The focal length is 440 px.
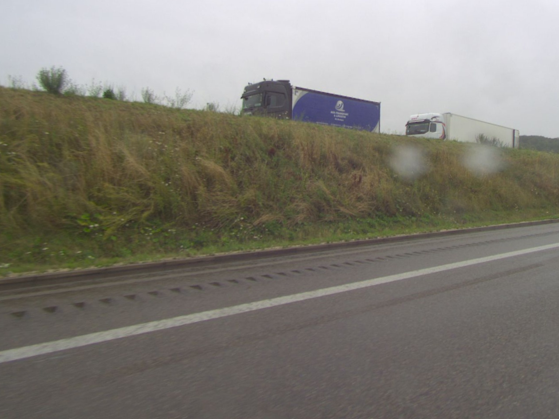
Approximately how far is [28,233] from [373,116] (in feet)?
81.1

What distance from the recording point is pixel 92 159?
1158 centimetres

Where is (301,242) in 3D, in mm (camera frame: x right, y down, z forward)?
(550, 770, 10944)

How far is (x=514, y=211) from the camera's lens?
70.2 ft

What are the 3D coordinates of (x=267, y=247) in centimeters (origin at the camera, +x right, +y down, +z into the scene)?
(-24, 80, 982)

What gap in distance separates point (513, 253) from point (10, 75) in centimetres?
1379

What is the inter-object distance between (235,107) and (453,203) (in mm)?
10407

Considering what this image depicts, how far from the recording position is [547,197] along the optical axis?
2479 centimetres

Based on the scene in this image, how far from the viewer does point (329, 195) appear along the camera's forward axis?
14.4 meters

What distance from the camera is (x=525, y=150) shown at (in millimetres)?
33397

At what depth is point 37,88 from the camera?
49.2 feet

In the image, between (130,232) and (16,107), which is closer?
(130,232)

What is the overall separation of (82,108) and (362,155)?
10.7 m

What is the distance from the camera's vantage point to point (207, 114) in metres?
15.6

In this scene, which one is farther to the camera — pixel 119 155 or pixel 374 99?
pixel 374 99

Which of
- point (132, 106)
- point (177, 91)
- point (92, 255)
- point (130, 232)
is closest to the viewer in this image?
point (92, 255)

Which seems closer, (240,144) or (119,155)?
(119,155)

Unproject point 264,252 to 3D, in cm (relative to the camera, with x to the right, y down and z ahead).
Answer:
(-30, 87, 954)

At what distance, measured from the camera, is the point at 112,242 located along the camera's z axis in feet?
33.8

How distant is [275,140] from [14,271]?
11160 millimetres

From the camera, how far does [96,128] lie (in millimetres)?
11962

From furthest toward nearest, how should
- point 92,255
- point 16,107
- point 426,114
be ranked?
point 426,114, point 16,107, point 92,255

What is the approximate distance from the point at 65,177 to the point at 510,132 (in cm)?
4356
